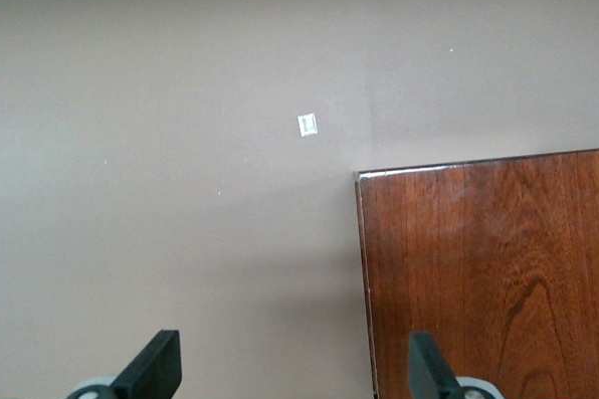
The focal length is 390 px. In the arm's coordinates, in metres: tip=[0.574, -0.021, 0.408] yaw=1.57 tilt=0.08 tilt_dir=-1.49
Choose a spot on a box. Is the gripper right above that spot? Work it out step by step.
Box: at (504, 276)
Where the gripper would land: (330, 216)
Offset right in the picture ≈ 0.169 m
Offset up in the picture ≈ -0.032 m
Picture right, in the arm's axes = (cos(yaw), sin(yaw)) = (cos(1.57), sin(1.57)) = (0.001, 1.000)
Picture up, in the arm's axes = (-sin(yaw), cos(yaw)) = (-1.000, 0.001)
Move = offset right × picture right + offset up × picture up = 0.169 × (0.001, 1.000) + (-0.032) × (-1.000, 0.001) = (0.032, 0.169) m
New position = tip + move = (0.574, -0.021) + (0.032, 0.169) = (0.606, 0.148) m
Distance to move = √(0.032² + 0.169²) = 0.172 m
Lined up (within 0.02 m)? 0.172 ≥ 0.02, so no
